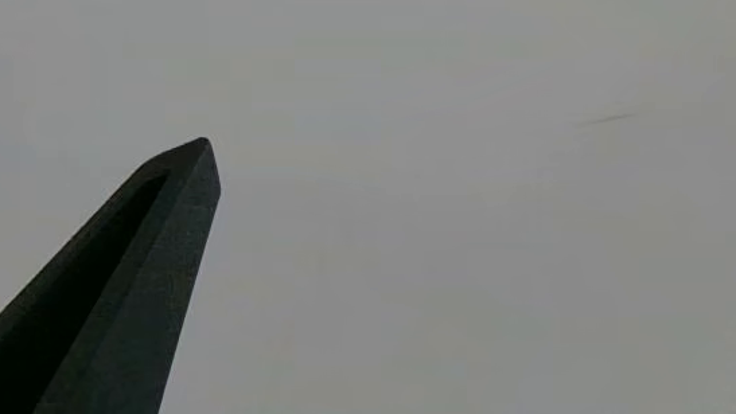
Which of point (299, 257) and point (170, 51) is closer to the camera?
point (299, 257)

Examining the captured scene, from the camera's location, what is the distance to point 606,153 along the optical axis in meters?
0.278

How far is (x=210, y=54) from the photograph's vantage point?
313 millimetres

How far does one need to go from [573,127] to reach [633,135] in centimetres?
2.0

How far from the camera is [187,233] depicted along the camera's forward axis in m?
0.122

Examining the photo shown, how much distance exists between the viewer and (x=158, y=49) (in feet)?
1.033

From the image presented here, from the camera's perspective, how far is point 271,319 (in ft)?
0.777

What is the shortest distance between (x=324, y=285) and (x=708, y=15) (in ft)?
0.646

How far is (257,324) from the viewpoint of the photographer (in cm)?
23.6

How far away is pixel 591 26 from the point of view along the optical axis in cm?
32.5

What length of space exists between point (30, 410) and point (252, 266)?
0.517ft

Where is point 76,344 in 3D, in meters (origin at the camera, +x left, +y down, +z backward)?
(0.029, 0.014, -0.093)

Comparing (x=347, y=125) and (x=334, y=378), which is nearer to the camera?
(x=334, y=378)

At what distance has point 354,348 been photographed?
0.755 ft

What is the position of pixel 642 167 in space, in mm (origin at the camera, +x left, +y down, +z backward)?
(-89, -13, -274)

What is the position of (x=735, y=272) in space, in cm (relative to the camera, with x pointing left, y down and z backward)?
(-10.8, 1.9, -24.4)

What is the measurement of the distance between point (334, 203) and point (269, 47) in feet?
0.260

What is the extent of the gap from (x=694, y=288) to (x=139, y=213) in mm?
177

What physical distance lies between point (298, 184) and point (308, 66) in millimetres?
57

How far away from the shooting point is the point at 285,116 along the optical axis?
11.43 inches

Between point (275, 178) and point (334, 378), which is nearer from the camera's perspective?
point (334, 378)

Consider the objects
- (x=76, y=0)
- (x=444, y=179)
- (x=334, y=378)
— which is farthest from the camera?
(x=76, y=0)

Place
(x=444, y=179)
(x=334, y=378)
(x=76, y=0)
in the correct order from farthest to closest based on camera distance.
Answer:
(x=76, y=0) > (x=444, y=179) > (x=334, y=378)
